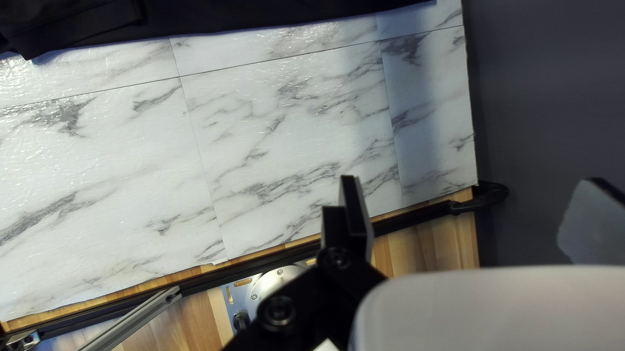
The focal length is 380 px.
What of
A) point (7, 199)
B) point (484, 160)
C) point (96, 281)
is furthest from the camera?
point (484, 160)

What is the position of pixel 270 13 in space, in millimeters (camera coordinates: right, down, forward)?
(-59, -226, 534)

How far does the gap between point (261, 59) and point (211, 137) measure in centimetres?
13.2

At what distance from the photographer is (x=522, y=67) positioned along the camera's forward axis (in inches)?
23.49

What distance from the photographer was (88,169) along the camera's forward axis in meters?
0.50

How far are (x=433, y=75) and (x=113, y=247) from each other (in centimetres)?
55.7

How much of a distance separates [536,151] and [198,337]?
60.7cm

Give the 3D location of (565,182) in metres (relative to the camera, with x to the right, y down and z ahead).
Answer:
(0.381, 0.010, 0.583)

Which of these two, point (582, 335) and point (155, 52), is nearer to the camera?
point (582, 335)

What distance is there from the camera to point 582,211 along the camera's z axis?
14.2 centimetres

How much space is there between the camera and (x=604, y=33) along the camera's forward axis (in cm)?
48.9

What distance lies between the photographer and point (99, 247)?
51.7 cm

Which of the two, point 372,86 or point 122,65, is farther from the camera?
point 372,86

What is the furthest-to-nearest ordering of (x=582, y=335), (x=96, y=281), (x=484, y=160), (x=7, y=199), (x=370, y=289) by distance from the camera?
(x=484, y=160), (x=96, y=281), (x=7, y=199), (x=370, y=289), (x=582, y=335)

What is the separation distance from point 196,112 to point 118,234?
0.20 meters

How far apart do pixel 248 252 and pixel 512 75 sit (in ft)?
1.64

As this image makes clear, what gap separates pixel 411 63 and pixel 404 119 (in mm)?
89

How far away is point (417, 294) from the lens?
0.07 meters

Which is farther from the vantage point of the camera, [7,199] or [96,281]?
[96,281]

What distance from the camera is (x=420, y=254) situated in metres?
0.69

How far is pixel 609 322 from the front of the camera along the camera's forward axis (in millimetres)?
69

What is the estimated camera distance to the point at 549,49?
0.55m

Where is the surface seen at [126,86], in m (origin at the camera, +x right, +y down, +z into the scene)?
(-0.245, -0.118, 0.499)
